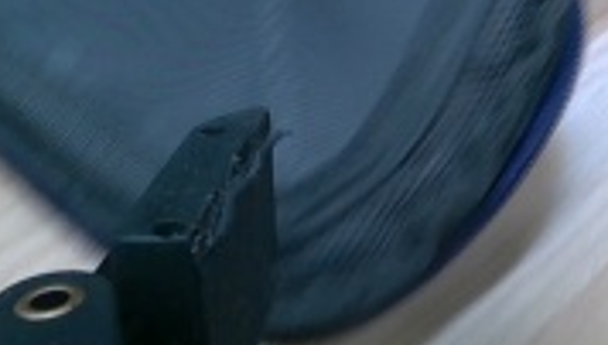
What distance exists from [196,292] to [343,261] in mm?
53

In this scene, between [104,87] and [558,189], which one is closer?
[558,189]

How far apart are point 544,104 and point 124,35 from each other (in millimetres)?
93

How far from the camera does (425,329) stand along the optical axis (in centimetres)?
13.3

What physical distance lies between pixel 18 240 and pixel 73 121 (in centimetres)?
2.6

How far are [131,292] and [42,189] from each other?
0.308ft

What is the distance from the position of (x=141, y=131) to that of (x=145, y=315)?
8.1cm

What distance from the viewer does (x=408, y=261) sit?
0.131 m

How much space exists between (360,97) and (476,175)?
0.026 m

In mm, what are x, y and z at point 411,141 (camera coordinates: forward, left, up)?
(128, -19, 5)

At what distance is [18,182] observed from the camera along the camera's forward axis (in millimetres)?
163

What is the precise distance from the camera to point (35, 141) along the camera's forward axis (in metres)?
0.164

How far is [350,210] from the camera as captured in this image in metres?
0.123

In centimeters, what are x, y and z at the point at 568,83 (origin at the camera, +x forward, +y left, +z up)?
(14.2, -5.3, 1.8)

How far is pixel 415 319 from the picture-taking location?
13.4cm

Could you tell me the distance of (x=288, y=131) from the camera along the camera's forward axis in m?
0.139

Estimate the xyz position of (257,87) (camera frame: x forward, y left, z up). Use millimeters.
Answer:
(149, 9, 17)

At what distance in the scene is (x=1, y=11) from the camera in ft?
0.592

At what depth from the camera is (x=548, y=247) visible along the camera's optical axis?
136 millimetres
